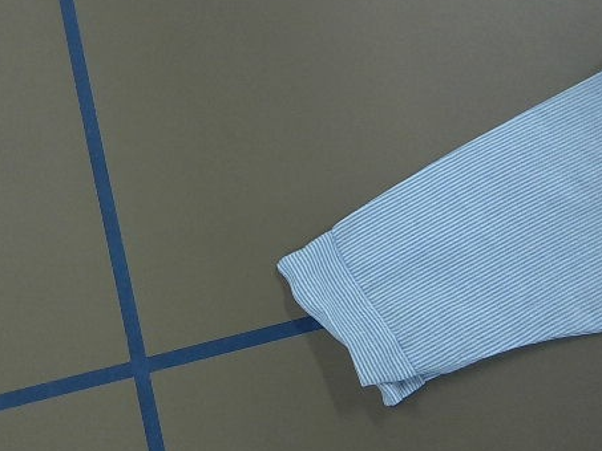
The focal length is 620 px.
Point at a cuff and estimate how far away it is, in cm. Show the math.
Location: (358, 324)
Endpoints: (301, 249), (402, 400)
Size in pixels = √((402 - 301)² + (400 - 249)²) = 182 px
Physical size ≈ 11.4 cm
Depth = focal length × physical size / size in pixels = 620 × 11.4 / 182 = 38.8 cm
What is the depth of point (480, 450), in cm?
38.9
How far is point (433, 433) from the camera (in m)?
0.391
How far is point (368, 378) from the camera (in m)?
0.378
